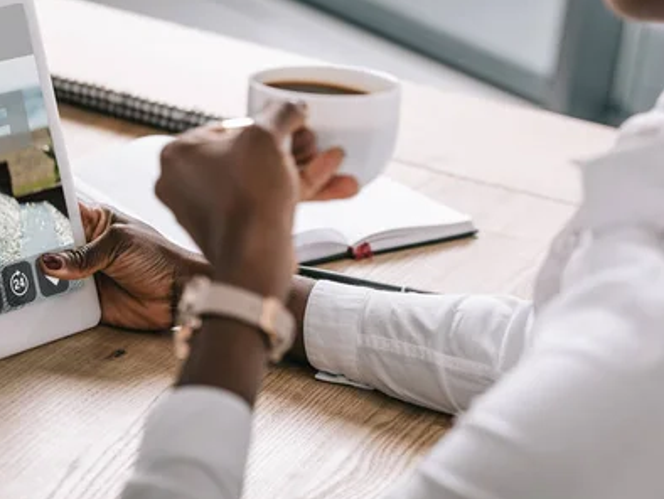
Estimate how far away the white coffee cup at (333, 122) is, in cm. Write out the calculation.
Edge pixels: (246, 112), (400, 112)
True size across the line of sight ≈ 11.9 cm
Apparent size = 400 − 246 = 154 px
Focal length ≈ 1330 px
Depth = focal length × true size ÷ apparent size = 1330 × 11.9 ÷ 154 = 102.8 cm
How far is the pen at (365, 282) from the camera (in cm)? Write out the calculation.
Edge pixels: (298, 270), (432, 293)
True size across the line of sight ≈ 12.5 cm
Apparent size = √((432 − 298)² + (293 − 270)²) = 136 px
Depth = focal length × true size ÷ apparent size = 1330 × 12.5 ÷ 136 = 122.2 cm
